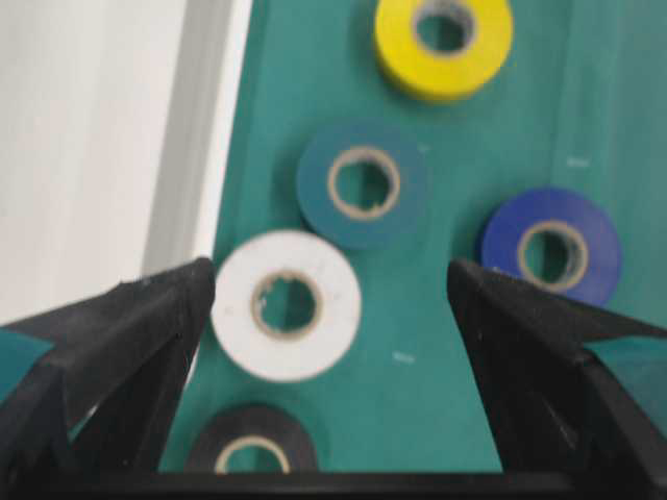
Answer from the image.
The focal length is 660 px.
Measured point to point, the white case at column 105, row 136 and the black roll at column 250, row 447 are 18.8 centimetres apart.
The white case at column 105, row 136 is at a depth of 37.1 centimetres.
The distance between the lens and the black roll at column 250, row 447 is 35.3 centimetres.
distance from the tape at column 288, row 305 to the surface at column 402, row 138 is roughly 11.0 centimetres
